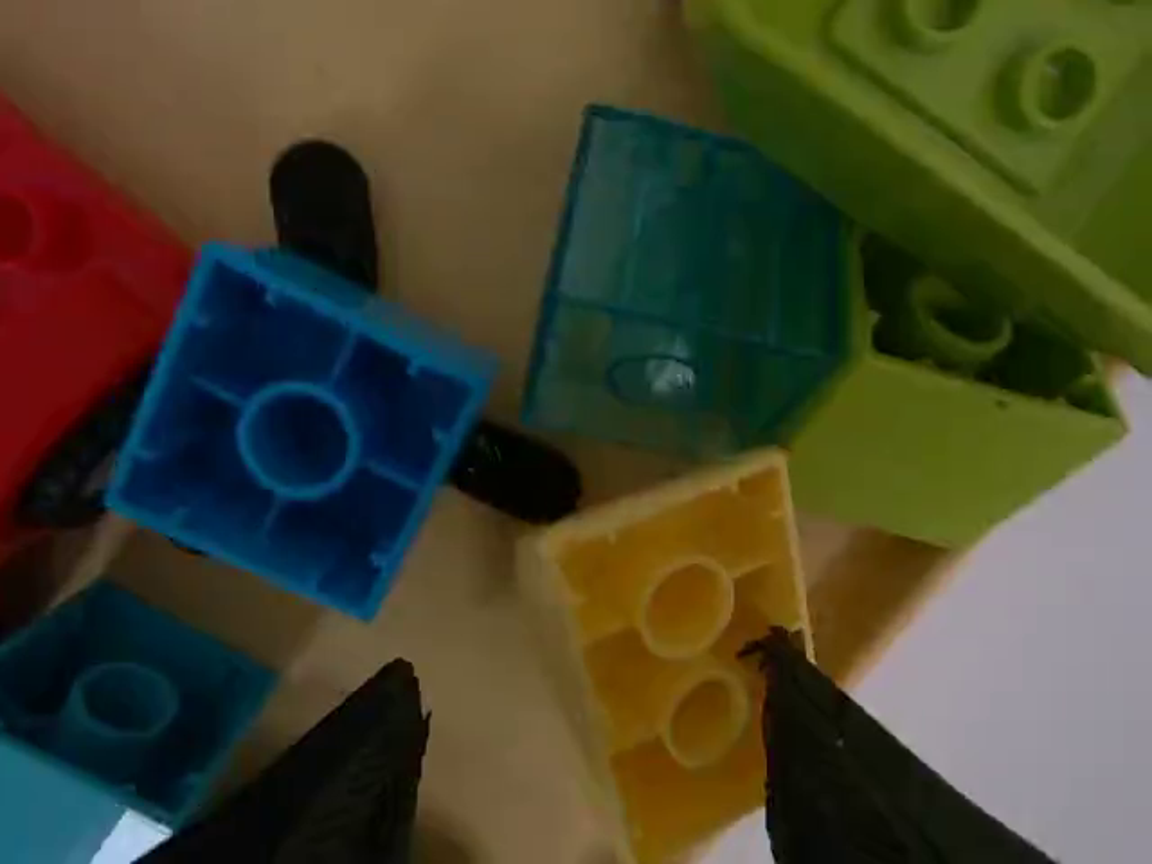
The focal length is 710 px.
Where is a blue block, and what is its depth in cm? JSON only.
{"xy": [297, 443], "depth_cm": 8.3}
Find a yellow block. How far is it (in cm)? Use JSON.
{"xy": [686, 661], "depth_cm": 8.9}
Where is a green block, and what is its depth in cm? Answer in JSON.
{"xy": [935, 432], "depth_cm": 7.8}
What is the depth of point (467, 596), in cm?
11.1
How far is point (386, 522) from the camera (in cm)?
8.3
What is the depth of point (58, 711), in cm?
9.1
